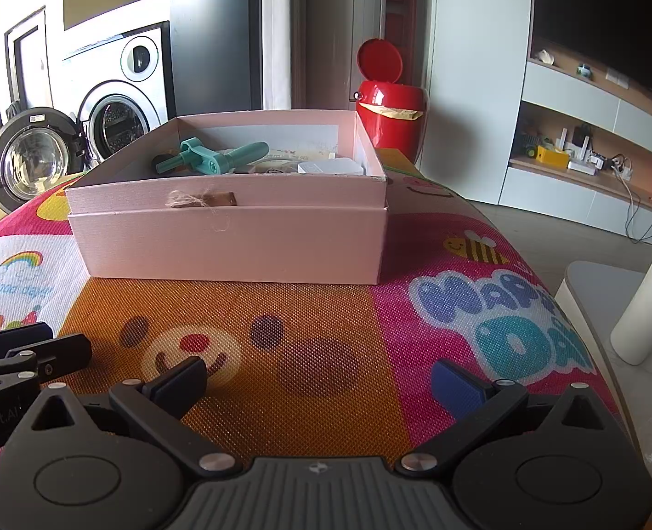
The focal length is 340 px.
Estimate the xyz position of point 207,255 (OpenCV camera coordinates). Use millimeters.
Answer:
(-71, -6, 197)

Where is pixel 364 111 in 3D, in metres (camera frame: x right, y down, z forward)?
(0.136, -0.539, 1.111)

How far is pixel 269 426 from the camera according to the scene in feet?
0.433

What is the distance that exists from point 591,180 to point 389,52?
1.309 m

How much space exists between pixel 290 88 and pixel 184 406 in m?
1.153

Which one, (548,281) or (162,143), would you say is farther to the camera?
(548,281)

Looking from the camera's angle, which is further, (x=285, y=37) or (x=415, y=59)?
(x=415, y=59)

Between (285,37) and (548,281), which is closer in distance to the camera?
(285,37)

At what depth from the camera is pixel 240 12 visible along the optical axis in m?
0.895

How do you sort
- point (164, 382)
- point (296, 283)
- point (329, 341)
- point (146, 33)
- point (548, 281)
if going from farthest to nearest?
point (548, 281), point (146, 33), point (296, 283), point (329, 341), point (164, 382)

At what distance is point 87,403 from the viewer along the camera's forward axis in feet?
0.234

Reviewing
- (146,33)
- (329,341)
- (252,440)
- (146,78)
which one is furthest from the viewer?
(146,78)

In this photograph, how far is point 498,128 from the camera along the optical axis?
54.41 inches

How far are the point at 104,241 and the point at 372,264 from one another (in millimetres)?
172

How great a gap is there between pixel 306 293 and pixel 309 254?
2.4 centimetres

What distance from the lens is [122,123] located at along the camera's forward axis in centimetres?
122.4

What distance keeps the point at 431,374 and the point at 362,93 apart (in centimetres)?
116.9

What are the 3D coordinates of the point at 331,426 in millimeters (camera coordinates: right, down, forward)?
(3, 68, 133)

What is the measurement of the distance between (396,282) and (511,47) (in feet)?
5.129

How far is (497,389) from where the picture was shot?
8.8 centimetres

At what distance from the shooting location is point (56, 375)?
4.69 inches

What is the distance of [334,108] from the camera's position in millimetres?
1297

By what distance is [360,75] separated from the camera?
1210mm
